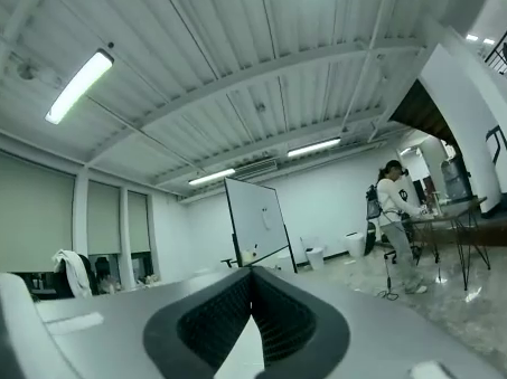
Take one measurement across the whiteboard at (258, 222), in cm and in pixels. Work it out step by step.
Real span ~ 90.0 cm
Opposite edges: (251, 184), (265, 257)
Span in pixels = sqrt((265 - 251)**2 + (257 - 184)**2) = 74 px
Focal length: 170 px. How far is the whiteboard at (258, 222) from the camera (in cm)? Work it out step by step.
Distance from the camera = focal length * real span / span in pixels = 170 * 90.0 / 74 = 206.8 cm
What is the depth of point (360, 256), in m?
3.408
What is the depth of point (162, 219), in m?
4.288
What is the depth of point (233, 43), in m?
1.469
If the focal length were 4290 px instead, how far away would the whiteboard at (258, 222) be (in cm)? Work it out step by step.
Distance from the camera = focal length * real span / span in pixels = 4290 * 90.0 / 74 = 5217.6 cm
